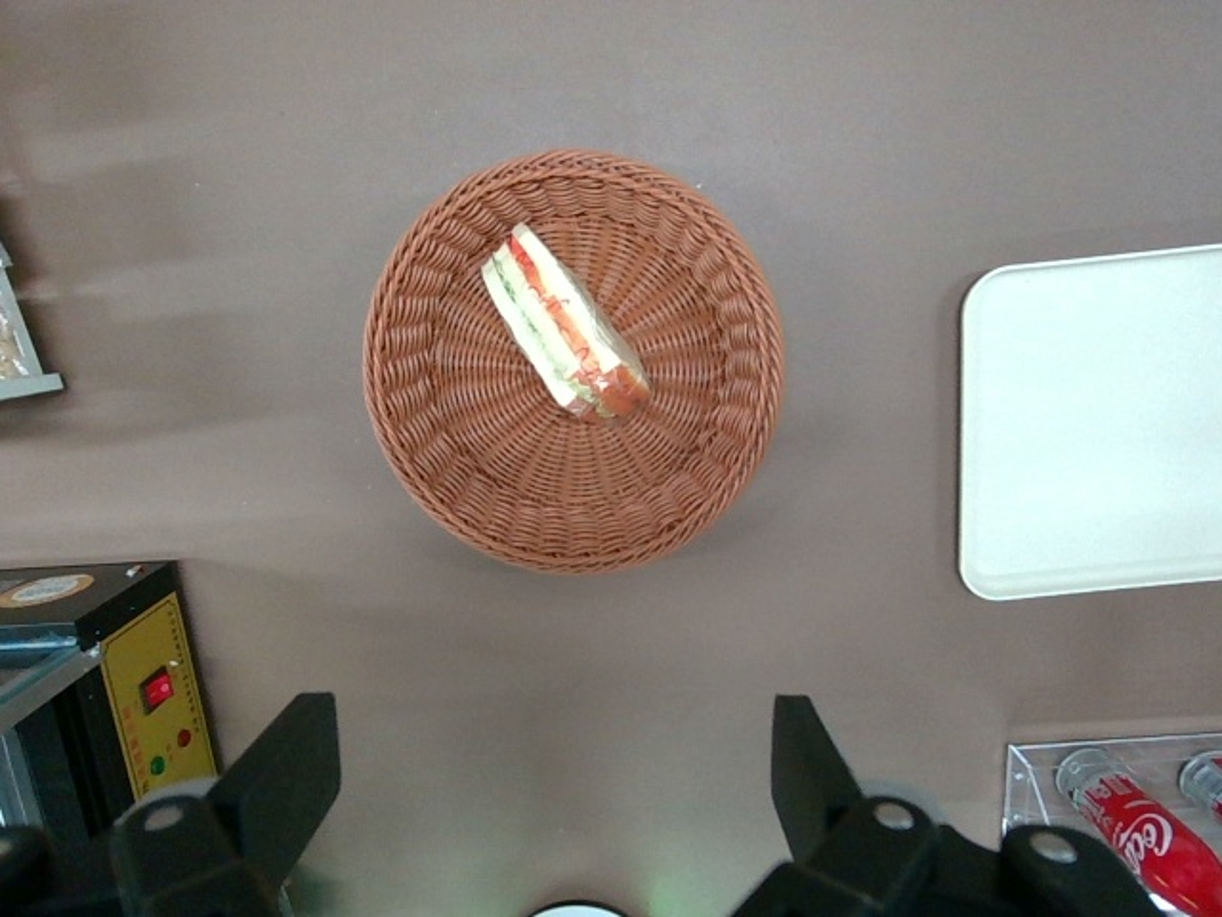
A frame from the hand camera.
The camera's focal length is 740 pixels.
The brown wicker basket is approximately 288 mm in width.
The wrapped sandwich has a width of 52 mm.
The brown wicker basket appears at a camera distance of 568 mm.
